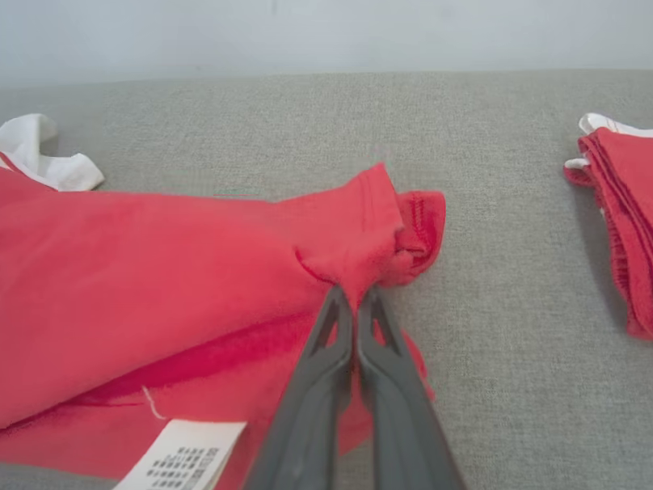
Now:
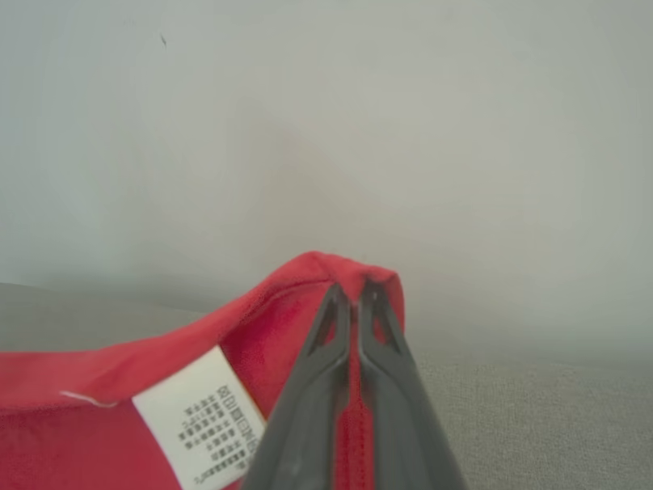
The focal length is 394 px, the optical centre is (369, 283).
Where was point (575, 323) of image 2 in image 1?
[492, 54]
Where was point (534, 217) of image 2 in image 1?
out of view
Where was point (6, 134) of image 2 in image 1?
out of view
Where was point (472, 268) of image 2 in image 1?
out of view
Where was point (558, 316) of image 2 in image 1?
[477, 48]
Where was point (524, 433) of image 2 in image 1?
[434, 105]
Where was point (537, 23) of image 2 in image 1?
out of view
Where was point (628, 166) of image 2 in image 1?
out of view
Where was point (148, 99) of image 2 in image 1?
out of view
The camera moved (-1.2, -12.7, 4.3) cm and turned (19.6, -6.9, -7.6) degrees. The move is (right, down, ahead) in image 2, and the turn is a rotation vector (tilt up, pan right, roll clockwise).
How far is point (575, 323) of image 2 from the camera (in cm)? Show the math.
Same point in image 1: (492, 54)
Lens distortion: small
With the camera's turn undone = (492, 54) rotated by (-19.6, 6.9, 7.6) degrees = (547, 222)
Disparity in y = 222 - 323 = -101 px
Pixels from centre = 222 - 283 = -61 px
Depth = (focal length * move down - pixels from centre * move ahead) / disparity = (394 * (-12.7) - (-61) * 4.3) / (-101) = (-5003.8 - (-262.3)) / (-101) = -4741.5 / (-101) = 46.9 cm
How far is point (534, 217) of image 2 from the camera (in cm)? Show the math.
Same point in image 1: out of view, so can't triangulate
Depth by eye: about 39.8 cm
